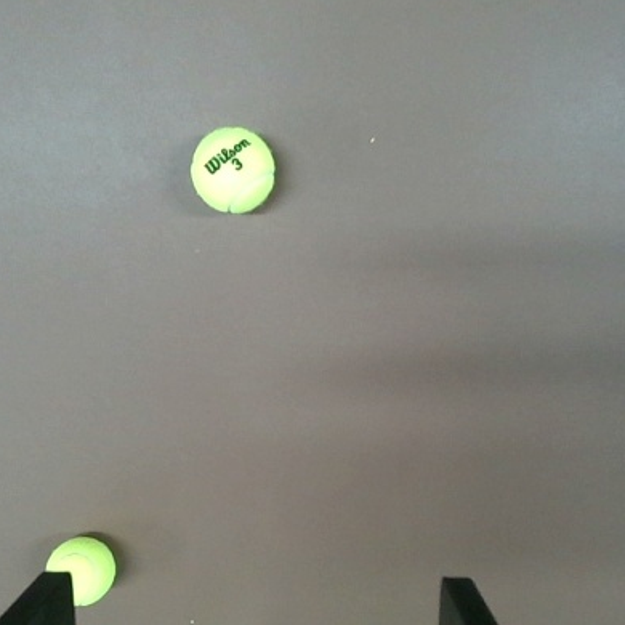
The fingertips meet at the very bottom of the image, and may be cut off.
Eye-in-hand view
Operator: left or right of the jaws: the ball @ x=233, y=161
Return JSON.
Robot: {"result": "left"}
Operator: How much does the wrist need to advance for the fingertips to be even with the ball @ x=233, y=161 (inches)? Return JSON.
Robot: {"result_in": 13.4}
